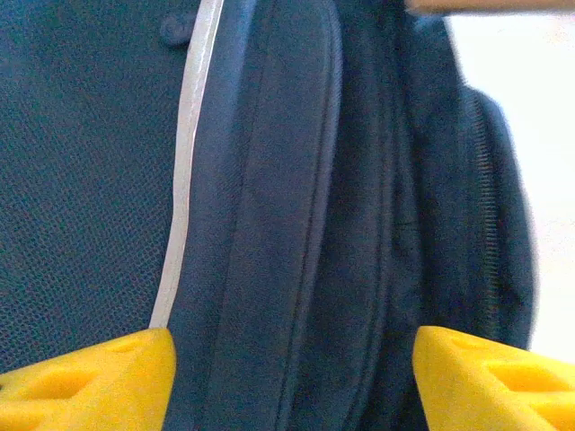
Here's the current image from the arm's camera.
With respect to the fingers, the backpack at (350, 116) is located on the right.
The gripper's remaining advance to be level with the backpack is 67 millimeters.
In the eye-in-hand camera, the up/down gap between the gripper's aim and the backpack is 46 millimeters up.
